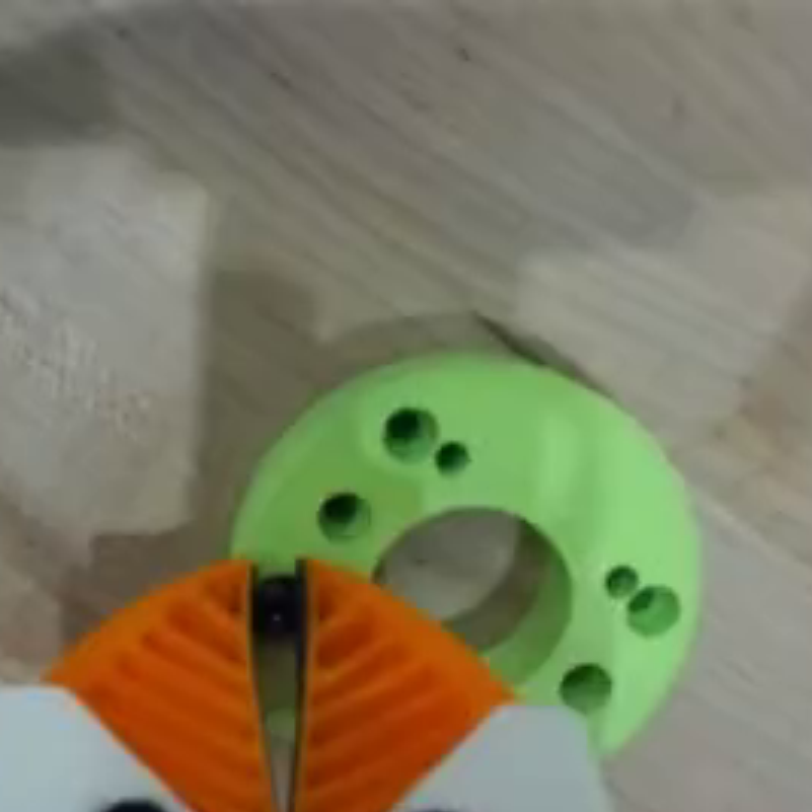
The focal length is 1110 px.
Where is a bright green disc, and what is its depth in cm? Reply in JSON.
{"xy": [612, 518], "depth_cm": 20.0}
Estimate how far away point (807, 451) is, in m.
0.220
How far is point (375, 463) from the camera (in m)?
0.196
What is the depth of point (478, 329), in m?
0.210
